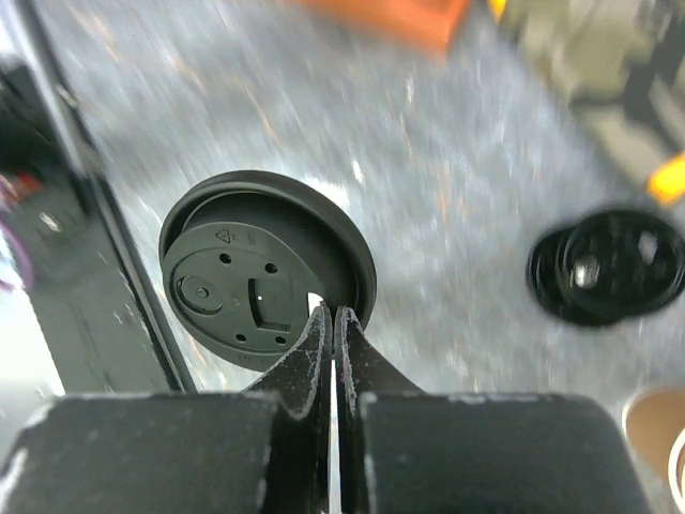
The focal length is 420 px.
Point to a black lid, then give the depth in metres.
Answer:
(253, 284), 0.156 metres

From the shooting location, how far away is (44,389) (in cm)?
44.8

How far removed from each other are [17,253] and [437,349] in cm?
45.4

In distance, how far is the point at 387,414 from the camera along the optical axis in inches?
1.32

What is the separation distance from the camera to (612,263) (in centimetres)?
32.5

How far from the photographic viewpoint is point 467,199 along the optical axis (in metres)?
0.377

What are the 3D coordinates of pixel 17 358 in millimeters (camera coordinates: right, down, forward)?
(-354, 110, 454)

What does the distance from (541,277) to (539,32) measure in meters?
0.202

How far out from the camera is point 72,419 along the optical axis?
0.033 metres

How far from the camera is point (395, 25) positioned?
37.0cm

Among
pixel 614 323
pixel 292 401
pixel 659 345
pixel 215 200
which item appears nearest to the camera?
pixel 292 401

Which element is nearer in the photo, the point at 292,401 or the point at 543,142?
the point at 292,401

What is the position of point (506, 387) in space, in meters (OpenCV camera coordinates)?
(0.148, 0.115, 0.370)

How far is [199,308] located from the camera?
0.172 metres

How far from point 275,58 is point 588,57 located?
27.4 cm

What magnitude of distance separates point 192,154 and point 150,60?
0.111 m

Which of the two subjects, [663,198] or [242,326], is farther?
[663,198]

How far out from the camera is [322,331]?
12.0 cm
